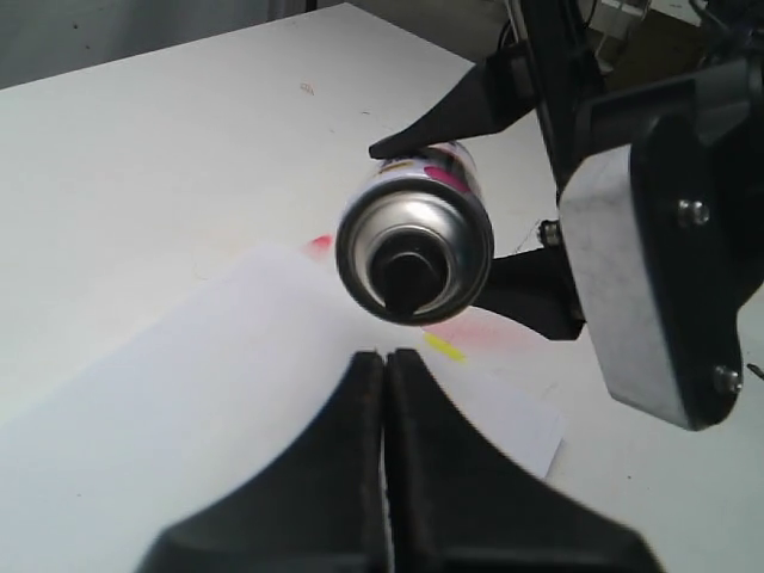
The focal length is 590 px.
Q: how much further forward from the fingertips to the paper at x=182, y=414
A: Counting only the direction the gripper points, the paper at x=182, y=414 is ahead of the jaw tips by 6.2in.
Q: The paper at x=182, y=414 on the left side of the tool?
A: Yes.
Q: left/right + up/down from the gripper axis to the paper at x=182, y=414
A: In the gripper's own frame, pointing the fingers straight at the paper at x=182, y=414 calls for a shift of 4.1in left and 4.3in down.
